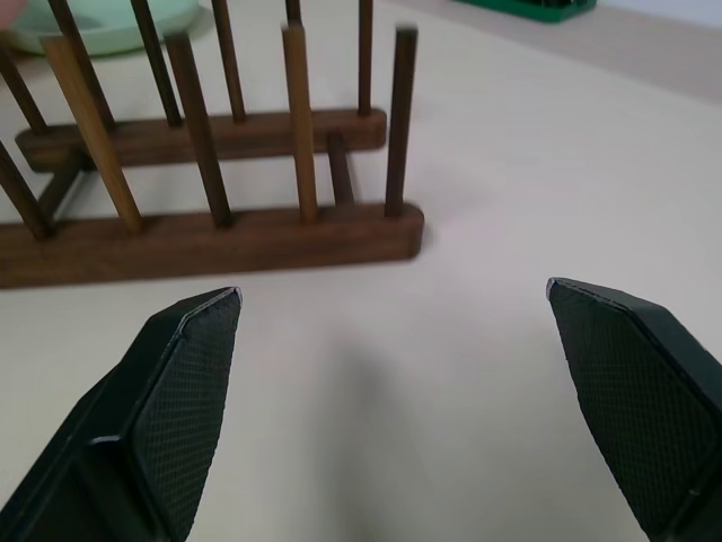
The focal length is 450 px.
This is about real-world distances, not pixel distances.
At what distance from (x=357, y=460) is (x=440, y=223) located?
12.6 cm

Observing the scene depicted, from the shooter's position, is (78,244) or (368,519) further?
(78,244)

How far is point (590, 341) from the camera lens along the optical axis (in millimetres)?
85

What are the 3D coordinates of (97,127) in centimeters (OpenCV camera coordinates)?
(-9.0, -5.1, 15.4)

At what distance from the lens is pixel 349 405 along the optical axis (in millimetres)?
145

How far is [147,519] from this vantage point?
0.062 meters

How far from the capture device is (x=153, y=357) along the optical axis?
0.214 feet

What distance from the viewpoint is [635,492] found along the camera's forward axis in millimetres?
71

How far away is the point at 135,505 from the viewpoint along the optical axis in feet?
0.198

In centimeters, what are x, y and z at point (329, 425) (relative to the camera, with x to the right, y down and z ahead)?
(-0.8, 4.7, 14.0)

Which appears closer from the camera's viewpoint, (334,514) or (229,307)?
(229,307)

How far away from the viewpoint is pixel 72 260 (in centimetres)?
18.5

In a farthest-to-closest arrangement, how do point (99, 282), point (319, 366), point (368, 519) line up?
point (99, 282) → point (319, 366) → point (368, 519)

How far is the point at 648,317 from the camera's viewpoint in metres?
0.072

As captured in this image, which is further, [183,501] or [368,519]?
[368,519]

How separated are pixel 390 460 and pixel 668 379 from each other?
0.086 m

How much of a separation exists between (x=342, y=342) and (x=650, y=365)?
11.2 centimetres

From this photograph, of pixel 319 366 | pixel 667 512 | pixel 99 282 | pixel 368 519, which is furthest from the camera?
pixel 99 282

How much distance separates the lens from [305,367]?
15.8 cm

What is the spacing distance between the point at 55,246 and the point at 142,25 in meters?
0.120

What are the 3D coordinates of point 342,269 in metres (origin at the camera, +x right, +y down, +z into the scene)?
(-0.006, -0.002, 0.199)

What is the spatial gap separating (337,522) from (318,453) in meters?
0.020

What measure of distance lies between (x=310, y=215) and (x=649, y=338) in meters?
0.136
